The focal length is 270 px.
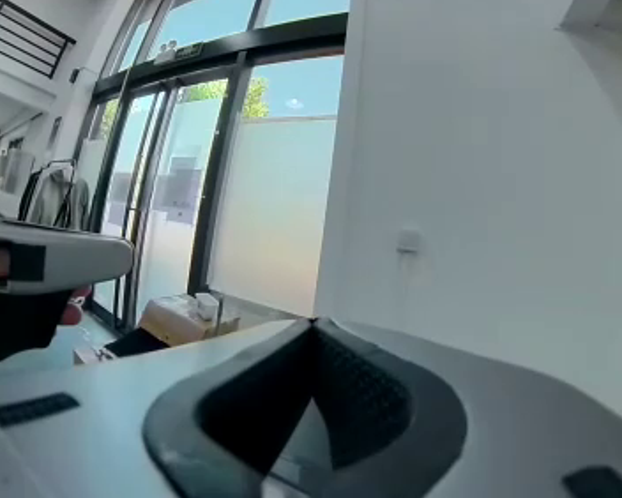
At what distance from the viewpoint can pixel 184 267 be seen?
186.5 centimetres

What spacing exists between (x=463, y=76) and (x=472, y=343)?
3.775ft

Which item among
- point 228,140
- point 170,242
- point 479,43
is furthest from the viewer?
point 170,242

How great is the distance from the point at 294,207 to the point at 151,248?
4.330 ft

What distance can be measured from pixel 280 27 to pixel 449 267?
192.6cm

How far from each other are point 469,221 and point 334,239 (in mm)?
563

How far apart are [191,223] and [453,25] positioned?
6.693 feet

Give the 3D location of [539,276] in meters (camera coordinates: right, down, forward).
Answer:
(0.894, 0.149, 0.869)

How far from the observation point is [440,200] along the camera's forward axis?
1.006m

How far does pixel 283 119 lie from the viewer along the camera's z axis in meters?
1.596

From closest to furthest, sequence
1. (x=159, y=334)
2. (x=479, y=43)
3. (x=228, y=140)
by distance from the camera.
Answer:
(x=479, y=43) → (x=159, y=334) → (x=228, y=140)

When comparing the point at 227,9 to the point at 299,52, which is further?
the point at 227,9

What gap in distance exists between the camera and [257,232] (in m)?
1.627

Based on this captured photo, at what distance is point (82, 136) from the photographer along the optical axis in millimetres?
2634

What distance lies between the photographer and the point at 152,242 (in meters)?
2.007

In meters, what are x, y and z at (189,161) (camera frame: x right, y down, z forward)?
(-0.940, -0.643, 1.870)

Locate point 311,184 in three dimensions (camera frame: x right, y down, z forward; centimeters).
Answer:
(0.4, -37.1, 150.3)

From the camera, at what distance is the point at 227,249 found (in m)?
1.716

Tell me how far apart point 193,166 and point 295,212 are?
3.119ft

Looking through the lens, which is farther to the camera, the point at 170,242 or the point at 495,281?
the point at 170,242

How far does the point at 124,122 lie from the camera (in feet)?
7.395

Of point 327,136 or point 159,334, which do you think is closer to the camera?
point 159,334

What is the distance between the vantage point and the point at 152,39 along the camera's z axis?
7.278 feet
